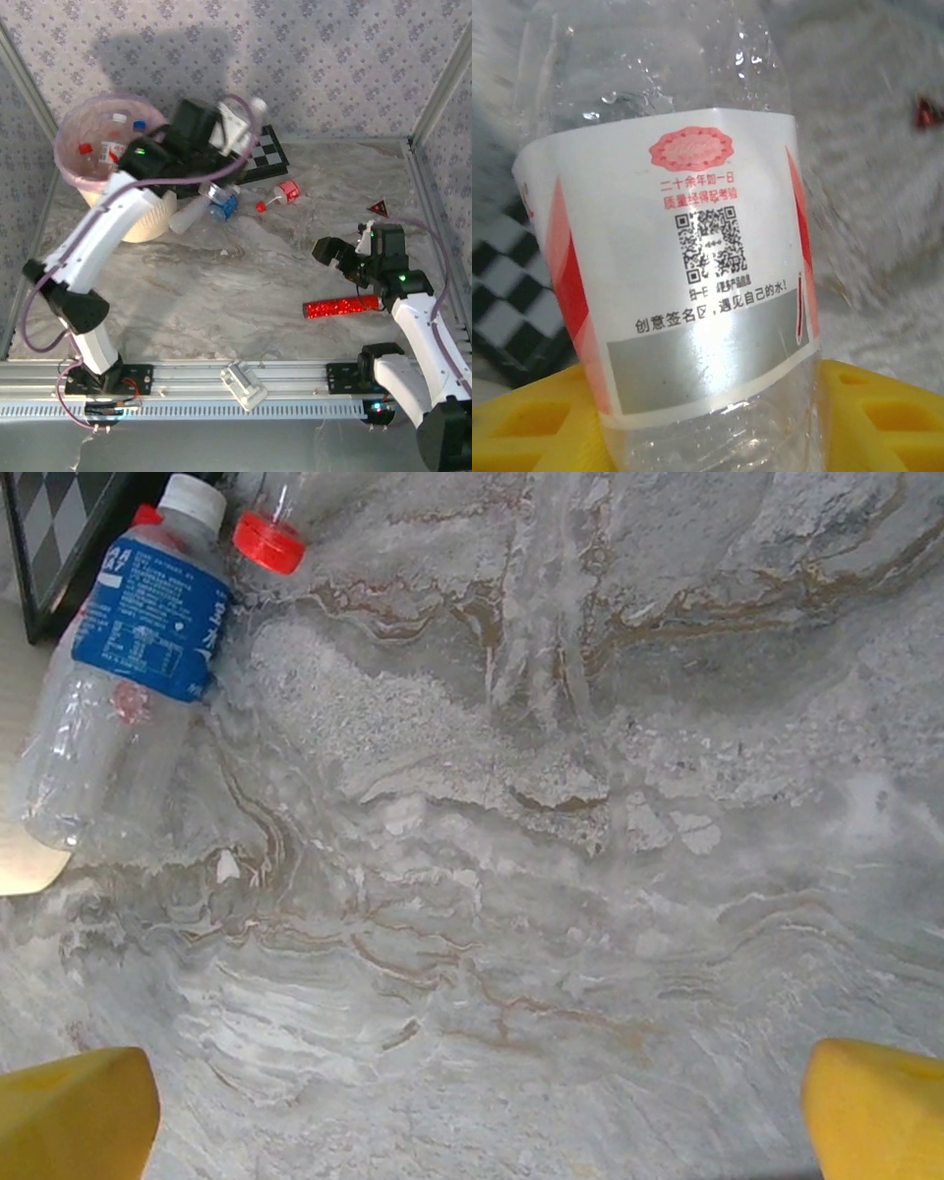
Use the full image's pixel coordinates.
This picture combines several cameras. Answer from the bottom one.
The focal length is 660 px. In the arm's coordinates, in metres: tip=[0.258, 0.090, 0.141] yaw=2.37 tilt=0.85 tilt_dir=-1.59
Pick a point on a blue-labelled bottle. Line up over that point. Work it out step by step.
Blue-labelled bottle: at (128, 675)
Going straight down, the gripper lands at: (747, 987)
Offset right in the image ≈ -0.277 m
Offset up in the image ≈ 0.149 m
Image right, in the arm's axes = (cos(yaw), sin(yaw)) = (cos(2.37), sin(2.37)) = (-0.717, 0.697)
Image up, in the arm's axes = (-sin(yaw), cos(yaw)) = (-0.697, -0.717)
Move = offset right × image right + offset up × image up = -0.277 × (-0.717, 0.697) + 0.149 × (-0.697, -0.717) = (0.095, -0.300) m
Goal = tip + move = (0.258, 0.090) + (0.095, -0.300) = (0.353, -0.210) m
Distance to move = √(0.095² + (-0.300)²) = 0.315 m
Already lined up (within 0.02 m)? 0.315 ≥ 0.02, so no
